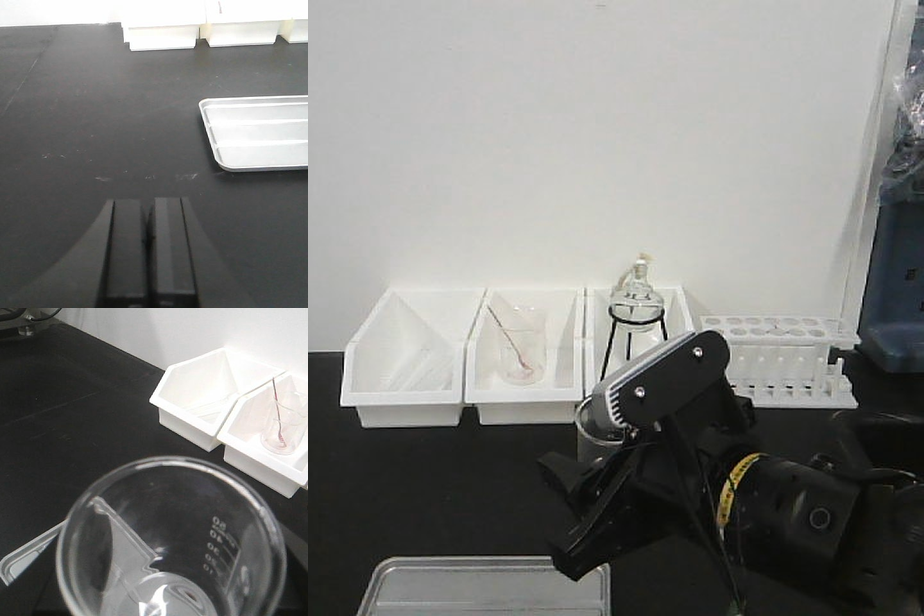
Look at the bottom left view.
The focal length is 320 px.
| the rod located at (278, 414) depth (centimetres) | 59.5 |
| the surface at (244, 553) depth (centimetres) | 9.8 |
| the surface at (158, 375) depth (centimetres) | 87.2 |
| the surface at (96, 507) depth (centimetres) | 10.0 |
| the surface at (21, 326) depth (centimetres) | 96.8 |
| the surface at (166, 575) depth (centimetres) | 11.8 |
